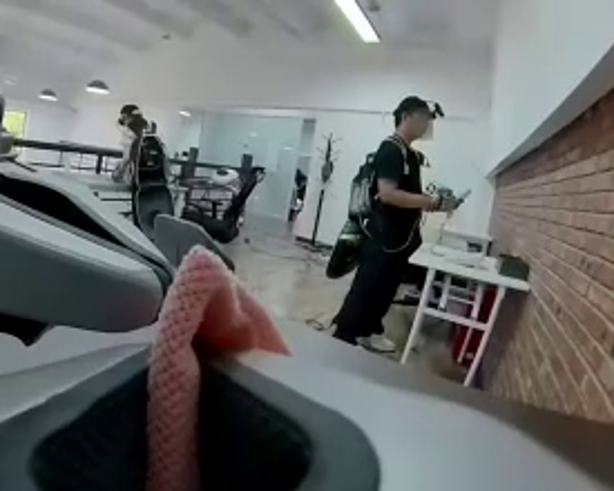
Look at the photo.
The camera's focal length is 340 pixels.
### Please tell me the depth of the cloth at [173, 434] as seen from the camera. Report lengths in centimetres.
about 8.3 cm

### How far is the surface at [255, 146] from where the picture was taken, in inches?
about 204.8 in

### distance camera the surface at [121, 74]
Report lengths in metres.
about 4.255 m

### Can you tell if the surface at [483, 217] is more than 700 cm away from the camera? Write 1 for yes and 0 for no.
0

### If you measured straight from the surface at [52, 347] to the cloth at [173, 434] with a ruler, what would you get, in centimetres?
about 50.0 cm

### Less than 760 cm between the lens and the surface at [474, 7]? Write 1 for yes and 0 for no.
1

